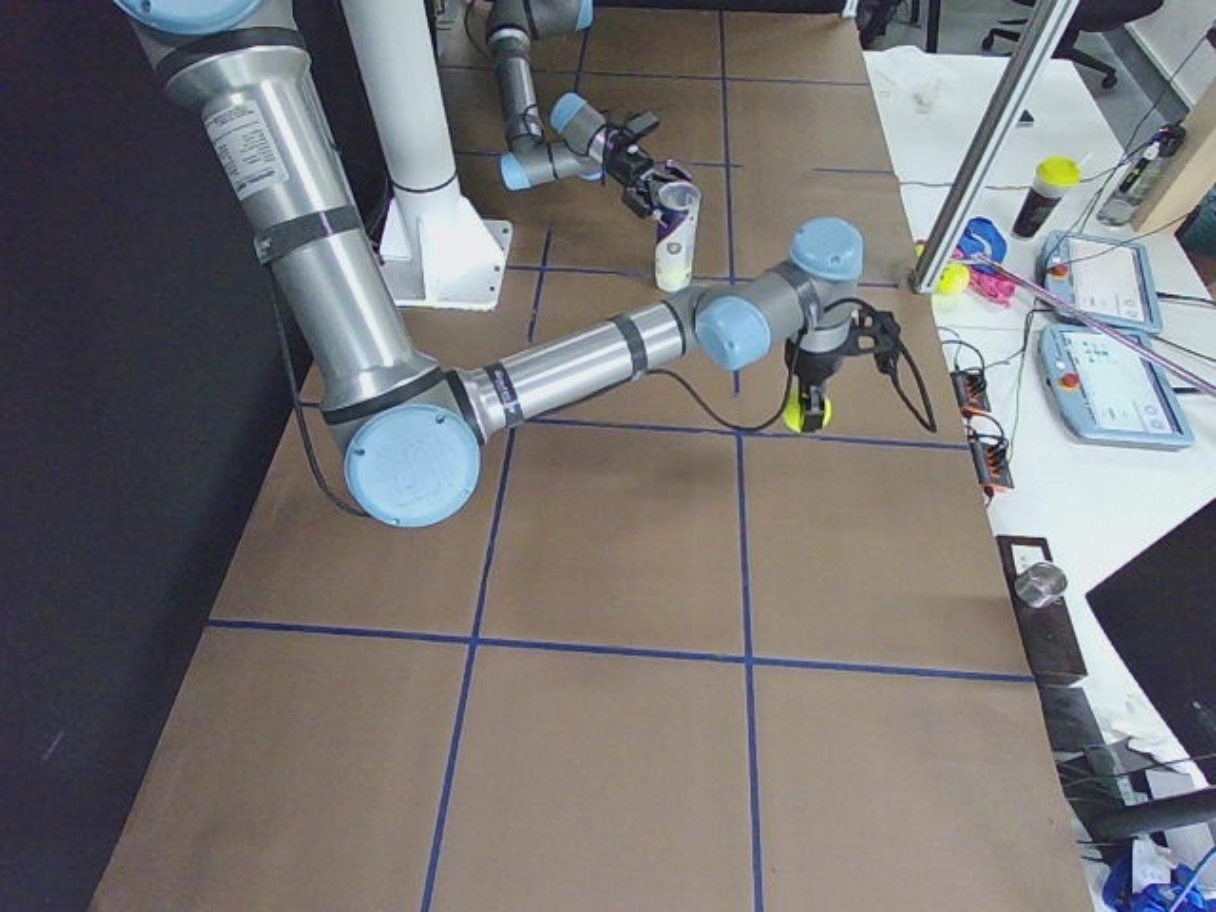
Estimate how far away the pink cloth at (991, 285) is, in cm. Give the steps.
Endpoints: (969, 274), (1013, 296)
Real span ≈ 10.9 cm
Span in the image = sqrt((1013 - 969)^2 + (296 - 274)^2) = 49 px
Focal length ≈ 700 px
Depth = focal length * real span / span in the image = 700 * 10.9 / 49 = 155.7 cm
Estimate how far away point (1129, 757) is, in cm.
101.5
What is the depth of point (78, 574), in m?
0.89
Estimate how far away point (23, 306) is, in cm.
75.2
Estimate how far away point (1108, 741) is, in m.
1.02
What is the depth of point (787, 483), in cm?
117.9
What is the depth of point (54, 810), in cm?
88.9
